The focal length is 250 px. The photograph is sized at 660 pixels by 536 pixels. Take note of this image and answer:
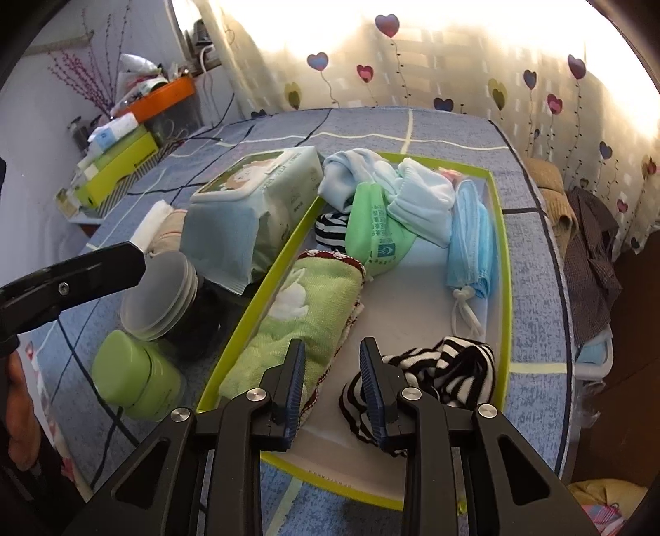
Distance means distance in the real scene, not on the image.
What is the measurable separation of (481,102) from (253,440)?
2.178ft

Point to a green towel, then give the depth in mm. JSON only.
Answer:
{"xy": [305, 313], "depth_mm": 138}

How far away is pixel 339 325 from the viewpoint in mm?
139

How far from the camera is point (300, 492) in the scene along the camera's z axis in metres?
0.108

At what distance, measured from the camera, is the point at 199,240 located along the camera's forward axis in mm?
176

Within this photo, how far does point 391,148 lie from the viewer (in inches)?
12.27

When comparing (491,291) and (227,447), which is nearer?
(227,447)

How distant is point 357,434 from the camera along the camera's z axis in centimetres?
12.3

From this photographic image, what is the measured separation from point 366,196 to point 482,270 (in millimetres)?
96

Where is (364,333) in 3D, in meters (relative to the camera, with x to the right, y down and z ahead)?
(0.023, 0.035, 0.162)

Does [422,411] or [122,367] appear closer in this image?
[422,411]

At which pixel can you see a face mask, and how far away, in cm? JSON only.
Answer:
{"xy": [470, 243], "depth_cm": 15.4}

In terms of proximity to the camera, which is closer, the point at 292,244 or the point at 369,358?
the point at 369,358

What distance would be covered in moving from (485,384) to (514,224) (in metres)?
0.182

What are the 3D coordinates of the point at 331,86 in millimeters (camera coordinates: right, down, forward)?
(6, -426, 439)

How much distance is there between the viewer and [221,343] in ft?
0.585

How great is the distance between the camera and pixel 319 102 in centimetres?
47.2

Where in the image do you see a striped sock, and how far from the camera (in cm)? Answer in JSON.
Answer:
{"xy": [446, 371], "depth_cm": 10.5}

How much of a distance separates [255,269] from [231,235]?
30mm

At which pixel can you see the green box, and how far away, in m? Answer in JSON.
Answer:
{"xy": [501, 231], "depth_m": 0.157}

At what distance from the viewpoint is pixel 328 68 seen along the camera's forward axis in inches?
15.86
